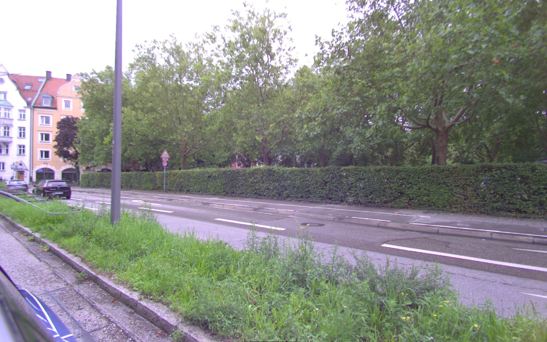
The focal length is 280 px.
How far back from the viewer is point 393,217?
10170 millimetres

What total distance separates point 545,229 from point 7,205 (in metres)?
17.6

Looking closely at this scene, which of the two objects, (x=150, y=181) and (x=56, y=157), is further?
(x=56, y=157)

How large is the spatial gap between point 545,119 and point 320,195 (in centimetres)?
3955

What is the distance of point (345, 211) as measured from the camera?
12.0 meters

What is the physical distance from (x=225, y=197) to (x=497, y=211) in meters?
14.5

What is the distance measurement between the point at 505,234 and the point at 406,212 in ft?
13.1

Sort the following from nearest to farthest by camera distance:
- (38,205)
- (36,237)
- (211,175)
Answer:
(36,237) < (38,205) < (211,175)

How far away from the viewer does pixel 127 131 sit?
25030 millimetres

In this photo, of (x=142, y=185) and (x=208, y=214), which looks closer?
(x=208, y=214)

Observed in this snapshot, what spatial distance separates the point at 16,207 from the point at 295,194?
11712 millimetres

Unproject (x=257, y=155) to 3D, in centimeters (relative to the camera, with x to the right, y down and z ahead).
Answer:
(-114, -135, 2670)

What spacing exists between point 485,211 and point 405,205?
106 inches

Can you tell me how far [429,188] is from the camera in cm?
1142

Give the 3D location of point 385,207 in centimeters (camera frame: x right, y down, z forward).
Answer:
(510, 162, 1251)

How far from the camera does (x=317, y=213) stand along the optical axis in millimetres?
11666

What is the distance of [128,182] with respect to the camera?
97.9ft

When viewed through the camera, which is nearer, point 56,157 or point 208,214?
point 208,214

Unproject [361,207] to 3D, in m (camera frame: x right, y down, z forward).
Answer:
(4.21, 1.66, 12.93)

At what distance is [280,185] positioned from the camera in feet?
54.3

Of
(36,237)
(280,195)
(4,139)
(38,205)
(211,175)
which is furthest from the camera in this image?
(4,139)

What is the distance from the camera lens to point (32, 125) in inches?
2319

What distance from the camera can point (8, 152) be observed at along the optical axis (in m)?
57.6
